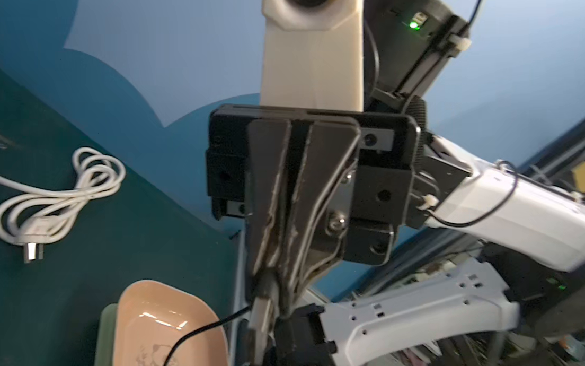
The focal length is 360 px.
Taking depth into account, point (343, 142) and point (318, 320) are 353mm apart.
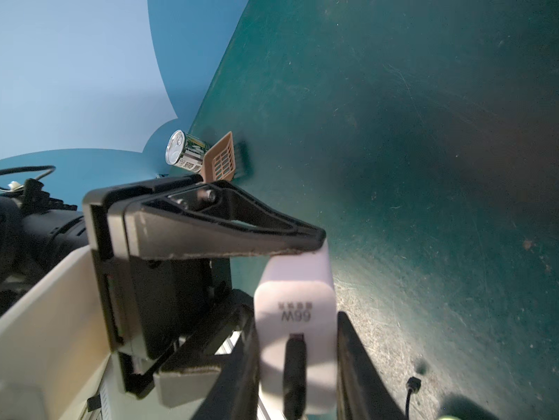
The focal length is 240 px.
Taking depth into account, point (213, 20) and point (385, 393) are 725mm apart.
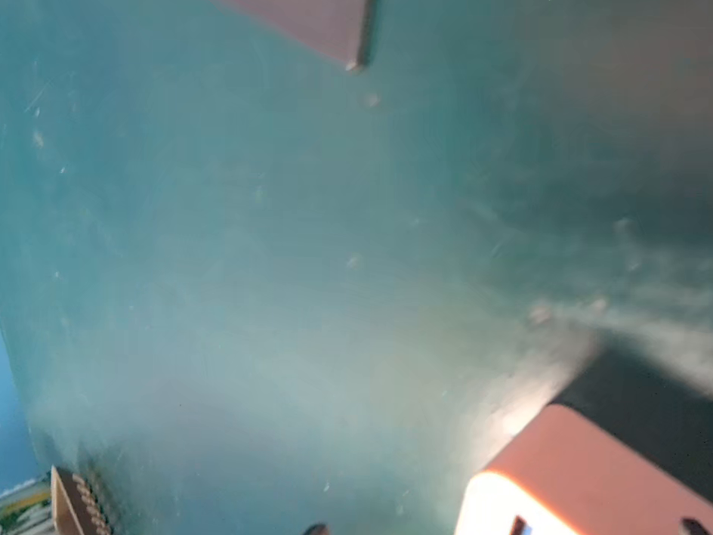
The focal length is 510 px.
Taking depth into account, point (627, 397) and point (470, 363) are 48mm apart.
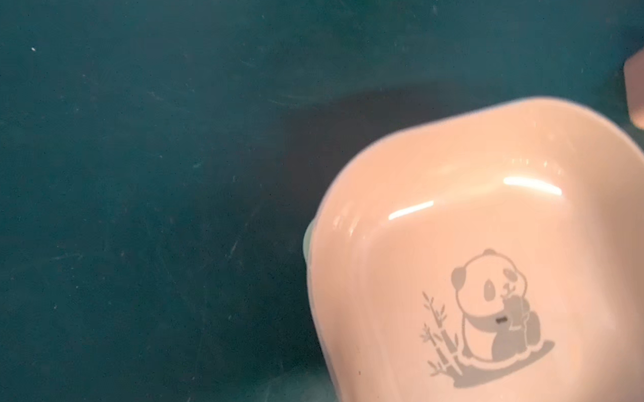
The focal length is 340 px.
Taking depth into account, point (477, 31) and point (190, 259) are 212mm apart.
